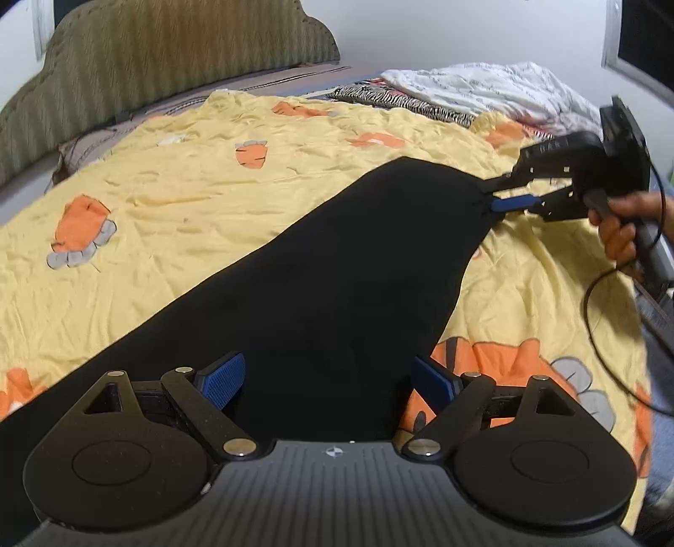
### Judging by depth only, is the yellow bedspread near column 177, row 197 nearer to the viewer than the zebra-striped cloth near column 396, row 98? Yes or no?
Yes

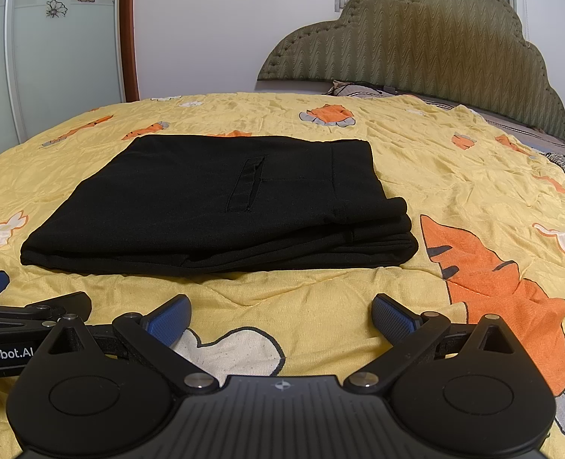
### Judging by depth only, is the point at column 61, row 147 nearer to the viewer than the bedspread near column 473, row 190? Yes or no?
No

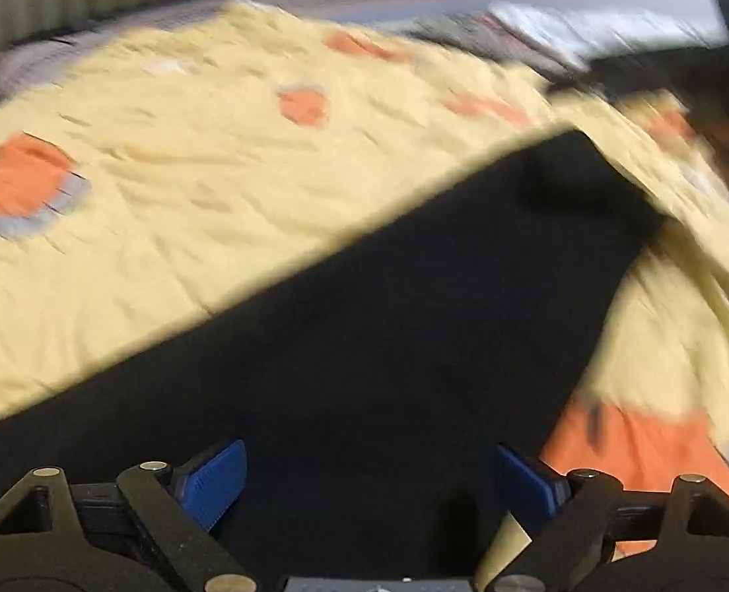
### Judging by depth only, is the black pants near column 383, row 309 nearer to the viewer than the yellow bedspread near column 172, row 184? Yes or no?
Yes

